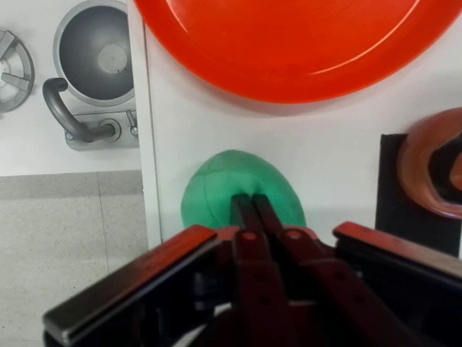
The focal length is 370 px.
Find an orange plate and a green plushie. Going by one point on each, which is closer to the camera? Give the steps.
Orange plate: at (281, 51), depth ≈ 20.4 cm
Green plushie: at (234, 174), depth ≈ 17.0 cm
Compare the depths: 17.0 < 20.4
Closer to the camera: green plushie
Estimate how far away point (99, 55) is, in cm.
61.4
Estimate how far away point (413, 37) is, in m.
0.18
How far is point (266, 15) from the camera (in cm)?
20.2
